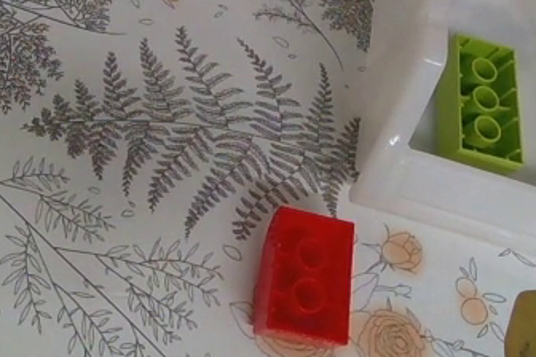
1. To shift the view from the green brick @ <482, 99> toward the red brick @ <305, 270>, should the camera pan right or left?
left
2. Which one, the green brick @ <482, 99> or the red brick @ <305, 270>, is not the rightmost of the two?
the red brick
